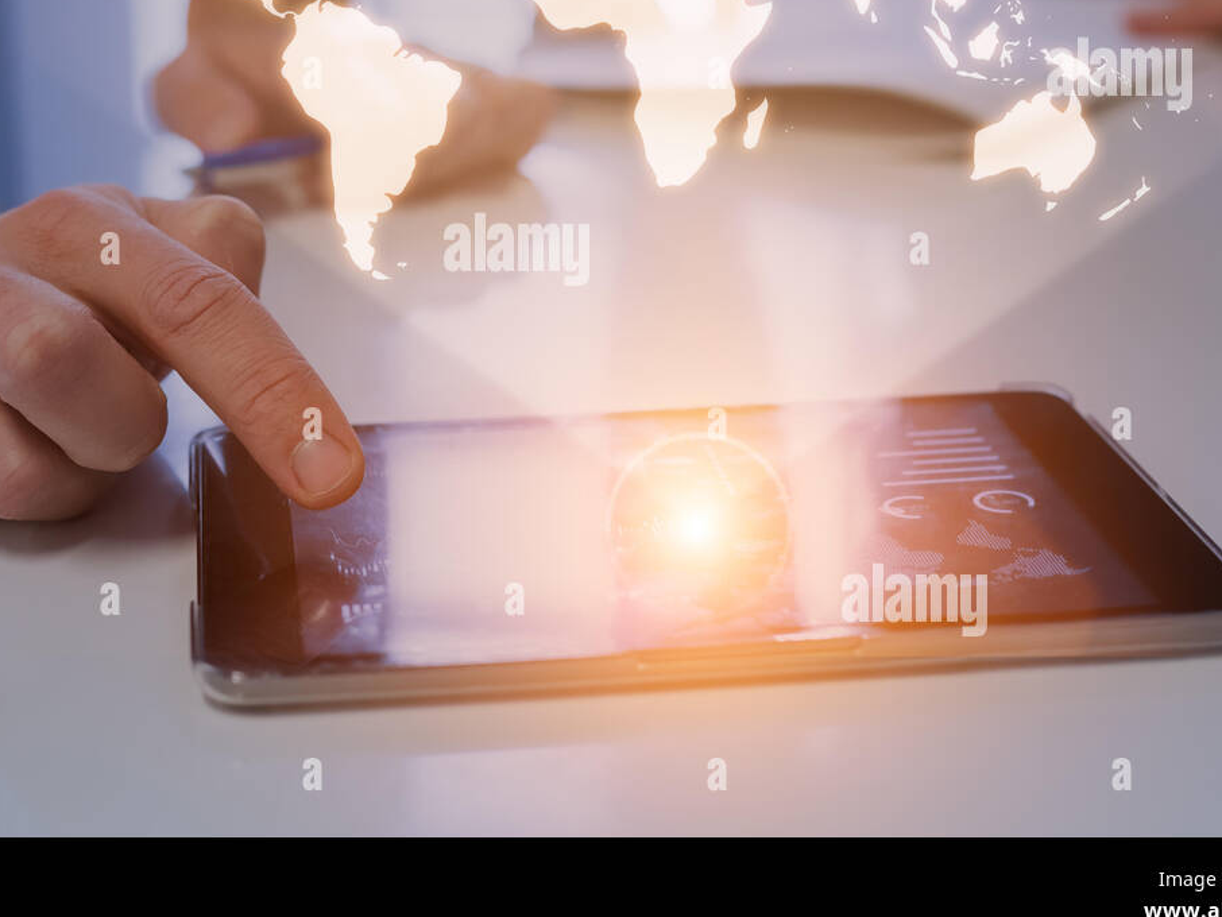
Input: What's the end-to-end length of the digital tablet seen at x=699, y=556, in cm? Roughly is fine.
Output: about 21 centimeters
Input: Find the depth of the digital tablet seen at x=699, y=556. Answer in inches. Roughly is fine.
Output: about 16 inches
